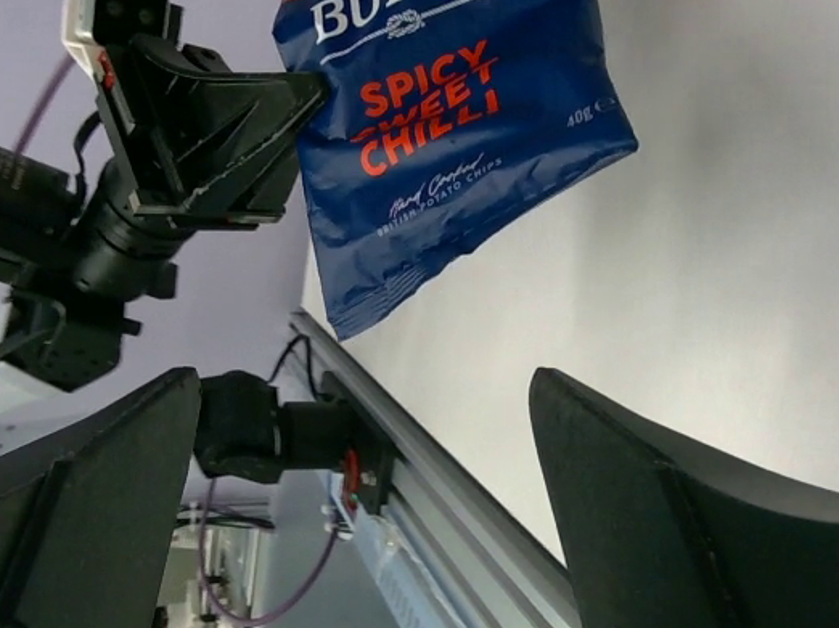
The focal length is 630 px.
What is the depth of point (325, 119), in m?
0.251
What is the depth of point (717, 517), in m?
0.069
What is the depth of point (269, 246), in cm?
84.4
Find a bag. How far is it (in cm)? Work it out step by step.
Location: (447, 18)
Edge pixels: (305, 130), (606, 73)
Span in pixels = √((606 − 305)² + (130 − 73)²) = 306 px
Actual span ≈ 11.6 cm
Distance from the camera = focal length × actual span ÷ span in pixels = 630 × 11.6 ÷ 306 = 23.9 cm
